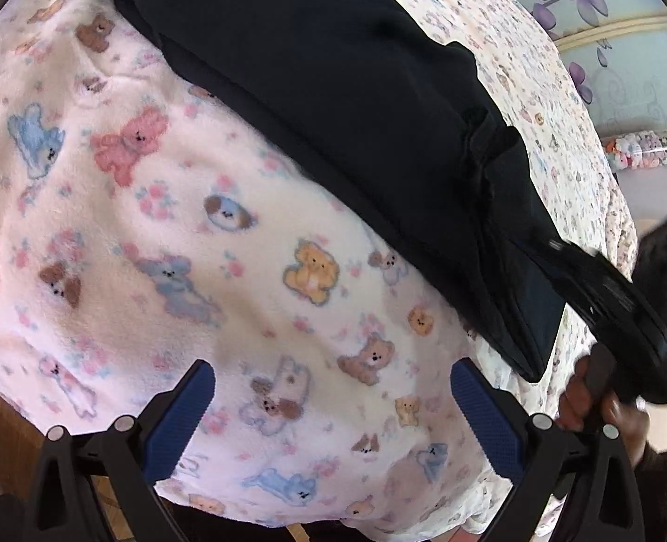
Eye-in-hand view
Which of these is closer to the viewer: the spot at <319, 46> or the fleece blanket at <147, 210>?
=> The fleece blanket at <147, 210>.
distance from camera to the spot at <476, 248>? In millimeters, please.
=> 239 millimeters.
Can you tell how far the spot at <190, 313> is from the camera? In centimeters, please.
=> 12.4 centimeters.
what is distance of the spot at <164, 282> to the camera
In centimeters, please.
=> 11.9 centimeters.
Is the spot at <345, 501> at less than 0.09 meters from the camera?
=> Nope.
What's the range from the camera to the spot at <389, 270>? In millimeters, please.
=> 189 millimeters.
